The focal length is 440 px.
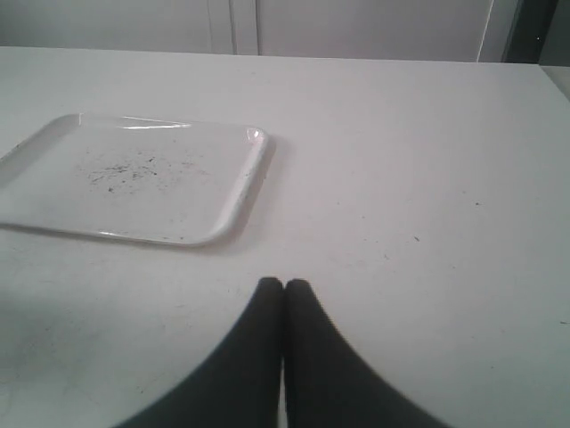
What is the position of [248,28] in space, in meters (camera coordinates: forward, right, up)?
(1.159, -0.095, 0.437)

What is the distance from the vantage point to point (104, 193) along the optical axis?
1.367 ft

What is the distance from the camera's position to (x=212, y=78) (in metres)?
0.64

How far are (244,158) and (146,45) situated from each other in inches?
35.58

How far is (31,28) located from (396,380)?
135.4cm

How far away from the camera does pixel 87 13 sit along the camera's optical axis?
1180mm

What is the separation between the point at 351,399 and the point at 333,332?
2.2 cm

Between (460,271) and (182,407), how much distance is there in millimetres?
310

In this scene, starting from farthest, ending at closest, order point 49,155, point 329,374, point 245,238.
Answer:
point 49,155 → point 245,238 → point 329,374

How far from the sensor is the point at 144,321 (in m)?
0.30

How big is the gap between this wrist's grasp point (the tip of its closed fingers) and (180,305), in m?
0.21

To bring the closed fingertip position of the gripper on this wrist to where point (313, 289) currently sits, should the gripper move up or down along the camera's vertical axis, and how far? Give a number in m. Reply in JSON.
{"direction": "down", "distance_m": 0.037}

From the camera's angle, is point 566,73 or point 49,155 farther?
point 566,73

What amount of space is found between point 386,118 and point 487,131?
0.11 metres

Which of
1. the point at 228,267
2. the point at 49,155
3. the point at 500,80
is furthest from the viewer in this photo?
the point at 500,80

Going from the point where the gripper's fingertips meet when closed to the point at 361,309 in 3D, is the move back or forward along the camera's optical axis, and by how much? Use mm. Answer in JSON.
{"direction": "forward", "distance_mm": 186}

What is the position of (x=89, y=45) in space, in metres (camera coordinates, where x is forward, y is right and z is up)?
(1.233, -0.541, 0.416)

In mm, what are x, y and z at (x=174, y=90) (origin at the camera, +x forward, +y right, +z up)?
(610, -152, 145)

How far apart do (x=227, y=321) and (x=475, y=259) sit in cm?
19.4

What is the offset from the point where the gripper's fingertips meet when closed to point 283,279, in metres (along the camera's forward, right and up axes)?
(0.209, 0.000, -0.031)

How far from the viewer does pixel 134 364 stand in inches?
10.87

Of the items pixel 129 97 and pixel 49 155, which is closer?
pixel 49 155

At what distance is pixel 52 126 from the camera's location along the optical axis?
516 mm

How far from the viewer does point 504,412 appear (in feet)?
0.82

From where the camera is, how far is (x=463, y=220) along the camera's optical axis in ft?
1.24

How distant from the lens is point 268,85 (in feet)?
2.04

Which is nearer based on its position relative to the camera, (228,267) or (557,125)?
(228,267)
